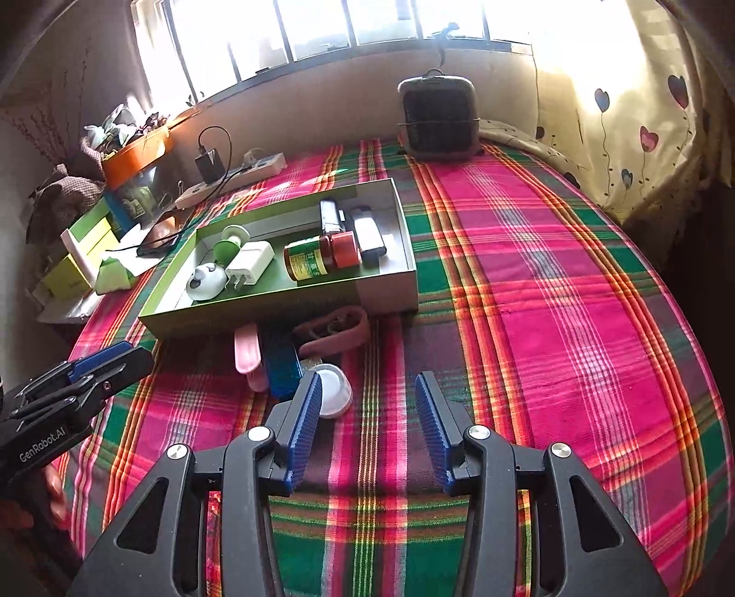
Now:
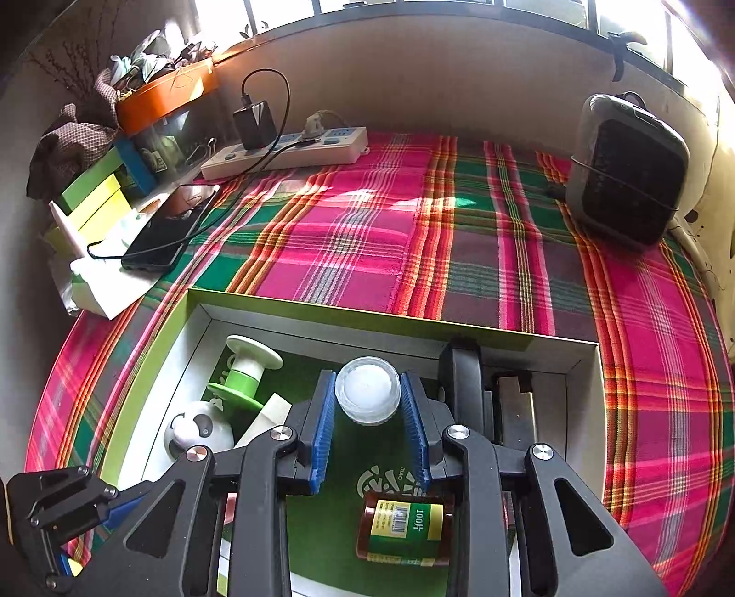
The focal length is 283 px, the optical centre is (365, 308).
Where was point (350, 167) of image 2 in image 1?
[276, 177]
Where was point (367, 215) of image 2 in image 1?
[287, 191]
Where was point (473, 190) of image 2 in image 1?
[348, 165]
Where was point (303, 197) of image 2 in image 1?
[250, 195]
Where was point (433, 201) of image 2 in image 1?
[323, 175]
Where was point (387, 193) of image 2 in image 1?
[298, 180]
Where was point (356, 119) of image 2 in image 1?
[277, 150]
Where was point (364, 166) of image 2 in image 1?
[284, 174]
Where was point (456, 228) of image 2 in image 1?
[336, 181]
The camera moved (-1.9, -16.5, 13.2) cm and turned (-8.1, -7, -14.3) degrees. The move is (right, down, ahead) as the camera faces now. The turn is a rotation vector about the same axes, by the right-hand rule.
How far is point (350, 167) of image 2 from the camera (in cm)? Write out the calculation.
In image 1: (276, 177)
Lens distortion: too large to triangulate
Depth ≈ 29.5 cm
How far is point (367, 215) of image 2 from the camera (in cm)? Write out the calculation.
In image 1: (287, 191)
Lens distortion: too large to triangulate
Depth ≈ 23.2 cm
